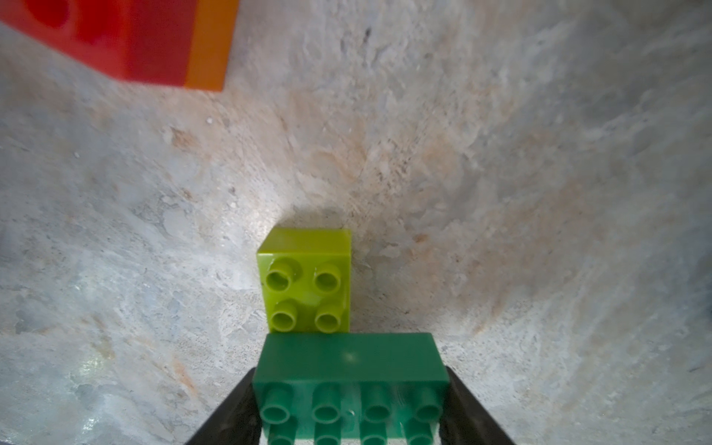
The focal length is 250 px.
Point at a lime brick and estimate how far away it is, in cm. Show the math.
Location: (308, 282)
Edges: (260, 279), (350, 281)
Size in pixels = √((350 - 260)² + (281 - 279)²) = 90 px
Actual size ≈ 2.9 cm
Distance = focal length · actual size / size in pixels = 250 · 2.9 / 90 = 8.1 cm
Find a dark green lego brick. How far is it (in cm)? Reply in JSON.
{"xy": [348, 385], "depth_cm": 7.6}
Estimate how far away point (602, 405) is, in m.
0.138
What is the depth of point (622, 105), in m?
0.080
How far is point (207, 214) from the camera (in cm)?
10.0
